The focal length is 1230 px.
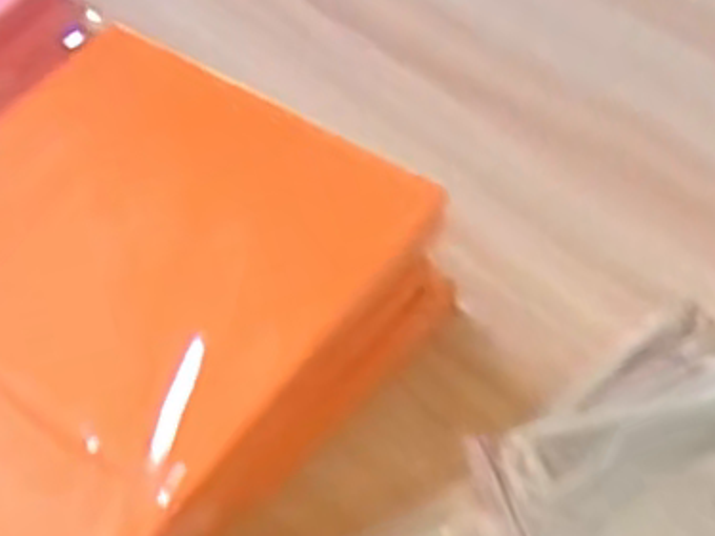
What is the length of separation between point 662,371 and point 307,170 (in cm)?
20.6

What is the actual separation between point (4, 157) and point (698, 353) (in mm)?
369

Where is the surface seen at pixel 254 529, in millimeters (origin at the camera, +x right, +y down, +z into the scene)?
(-48, 123, 577)

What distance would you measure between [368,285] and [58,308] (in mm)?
154

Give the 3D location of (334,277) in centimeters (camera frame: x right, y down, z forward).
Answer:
(-1.2, 0.5, 62.3)

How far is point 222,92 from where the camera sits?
0.648 m

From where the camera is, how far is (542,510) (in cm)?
59.9

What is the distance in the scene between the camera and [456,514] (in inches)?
23.02

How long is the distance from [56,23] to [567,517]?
369 mm

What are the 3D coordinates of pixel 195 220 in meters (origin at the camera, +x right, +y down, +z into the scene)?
(-0.084, -0.025, 0.632)

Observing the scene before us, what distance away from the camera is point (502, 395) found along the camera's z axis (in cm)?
68.7

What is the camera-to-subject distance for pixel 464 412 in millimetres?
673

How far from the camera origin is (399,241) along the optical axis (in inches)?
24.51

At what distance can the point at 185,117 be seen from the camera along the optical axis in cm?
64.0

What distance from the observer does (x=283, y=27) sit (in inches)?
34.55

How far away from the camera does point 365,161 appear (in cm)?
63.6
